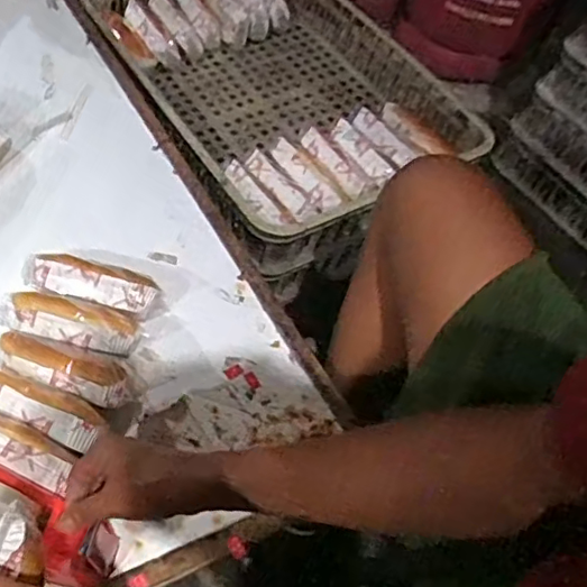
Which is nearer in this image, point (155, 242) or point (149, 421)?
point (149, 421)

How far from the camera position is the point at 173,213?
81.1 centimetres

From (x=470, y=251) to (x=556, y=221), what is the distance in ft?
2.622

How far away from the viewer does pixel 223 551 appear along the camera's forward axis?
0.604 m

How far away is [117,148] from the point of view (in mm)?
833

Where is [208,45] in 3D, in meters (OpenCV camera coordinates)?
(-0.159, -0.440, 1.148)

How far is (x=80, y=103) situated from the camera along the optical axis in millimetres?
848

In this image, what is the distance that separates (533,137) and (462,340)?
0.880m

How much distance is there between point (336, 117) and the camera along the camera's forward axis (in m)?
1.146

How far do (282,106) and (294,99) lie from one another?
3.1cm

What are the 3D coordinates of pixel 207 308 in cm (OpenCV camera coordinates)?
(-10.6, 1.8, 75.1)

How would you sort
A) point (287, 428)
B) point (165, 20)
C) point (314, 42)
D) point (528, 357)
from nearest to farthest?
point (528, 357)
point (287, 428)
point (165, 20)
point (314, 42)

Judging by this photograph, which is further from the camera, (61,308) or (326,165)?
(326,165)

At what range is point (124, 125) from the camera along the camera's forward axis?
85.1 centimetres

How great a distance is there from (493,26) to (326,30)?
1.537 feet

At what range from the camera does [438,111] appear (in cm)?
111.2

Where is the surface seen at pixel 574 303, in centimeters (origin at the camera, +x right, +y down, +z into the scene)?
(22.8, 1.0, 60.6)

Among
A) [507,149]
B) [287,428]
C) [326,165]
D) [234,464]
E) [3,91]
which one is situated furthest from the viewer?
[507,149]

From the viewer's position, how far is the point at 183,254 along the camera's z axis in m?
0.780

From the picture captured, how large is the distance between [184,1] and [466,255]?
30.62 inches

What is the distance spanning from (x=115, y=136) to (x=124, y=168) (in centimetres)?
5.4

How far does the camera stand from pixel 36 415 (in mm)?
561
